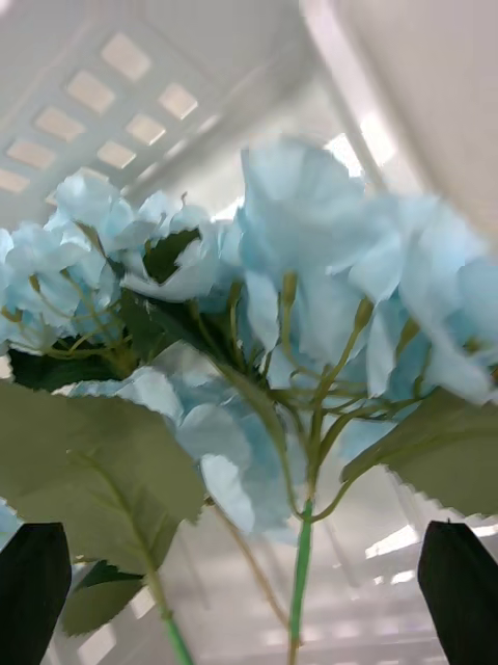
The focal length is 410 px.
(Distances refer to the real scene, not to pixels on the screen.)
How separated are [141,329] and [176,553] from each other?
172 mm

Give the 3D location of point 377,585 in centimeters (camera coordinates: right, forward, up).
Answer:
(7.2, 22.3, -14.0)

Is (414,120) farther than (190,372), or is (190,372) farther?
(190,372)

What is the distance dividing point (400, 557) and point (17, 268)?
0.805 feet

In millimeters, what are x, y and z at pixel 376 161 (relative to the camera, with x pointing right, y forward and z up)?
(57, 178, 75)

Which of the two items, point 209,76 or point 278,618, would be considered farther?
point 278,618

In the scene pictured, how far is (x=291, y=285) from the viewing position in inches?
4.67

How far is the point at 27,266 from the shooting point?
0.19 metres

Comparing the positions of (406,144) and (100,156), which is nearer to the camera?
(406,144)

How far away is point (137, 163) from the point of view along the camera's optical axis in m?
0.25

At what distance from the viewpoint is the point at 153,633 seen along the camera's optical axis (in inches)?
10.58

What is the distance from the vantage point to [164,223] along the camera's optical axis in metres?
0.19

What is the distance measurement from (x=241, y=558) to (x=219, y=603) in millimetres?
40

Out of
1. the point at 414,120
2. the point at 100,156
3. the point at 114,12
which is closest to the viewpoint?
the point at 114,12

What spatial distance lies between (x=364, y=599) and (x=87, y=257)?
0.24 metres

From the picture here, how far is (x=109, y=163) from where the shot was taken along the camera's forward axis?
0.798 feet

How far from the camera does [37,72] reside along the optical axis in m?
0.18

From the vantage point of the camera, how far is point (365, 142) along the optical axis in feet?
0.59

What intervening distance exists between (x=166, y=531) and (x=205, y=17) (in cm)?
23.1

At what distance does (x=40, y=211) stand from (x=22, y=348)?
3.73 inches

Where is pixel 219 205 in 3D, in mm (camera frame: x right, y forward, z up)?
(-16, 244, 77)

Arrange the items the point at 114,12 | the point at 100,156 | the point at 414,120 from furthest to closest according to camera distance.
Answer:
the point at 100,156 > the point at 414,120 > the point at 114,12

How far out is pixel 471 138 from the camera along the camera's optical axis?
0.20 m
